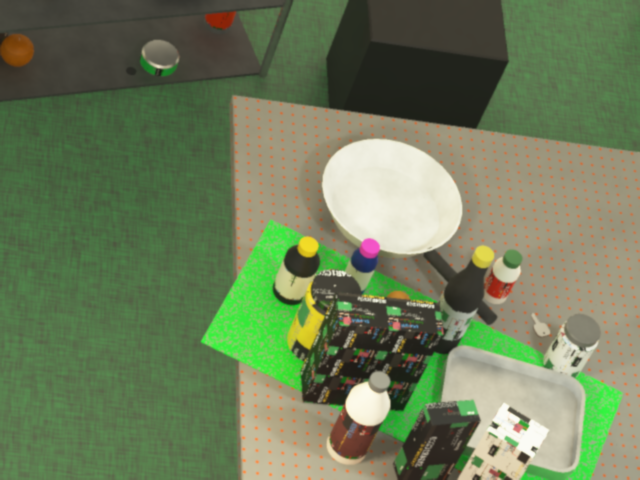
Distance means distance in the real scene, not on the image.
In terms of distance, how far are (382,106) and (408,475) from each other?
1684 mm

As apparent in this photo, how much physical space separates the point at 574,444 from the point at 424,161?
1.854ft

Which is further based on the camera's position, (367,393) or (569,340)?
(569,340)

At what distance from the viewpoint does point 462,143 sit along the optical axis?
12.482 ft

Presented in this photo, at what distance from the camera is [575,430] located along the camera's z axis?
347.6 centimetres

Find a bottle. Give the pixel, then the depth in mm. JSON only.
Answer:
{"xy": [297, 271], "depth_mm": 3424}

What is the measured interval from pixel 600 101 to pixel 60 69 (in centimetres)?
130.5

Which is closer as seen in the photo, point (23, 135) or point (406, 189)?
point (406, 189)

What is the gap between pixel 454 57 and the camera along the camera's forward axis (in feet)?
15.588

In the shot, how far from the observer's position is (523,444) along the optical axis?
10.624ft

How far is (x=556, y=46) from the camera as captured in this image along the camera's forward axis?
5.326m

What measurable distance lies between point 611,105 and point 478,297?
1.944 m

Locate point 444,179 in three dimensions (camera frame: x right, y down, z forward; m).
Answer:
(0.209, -0.102, 3.692)

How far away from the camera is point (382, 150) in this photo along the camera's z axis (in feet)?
12.156

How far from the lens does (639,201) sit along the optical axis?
3829mm

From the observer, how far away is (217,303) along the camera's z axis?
4591mm

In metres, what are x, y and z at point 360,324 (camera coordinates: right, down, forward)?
(0.060, 0.124, 3.230)

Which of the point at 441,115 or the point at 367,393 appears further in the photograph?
the point at 441,115
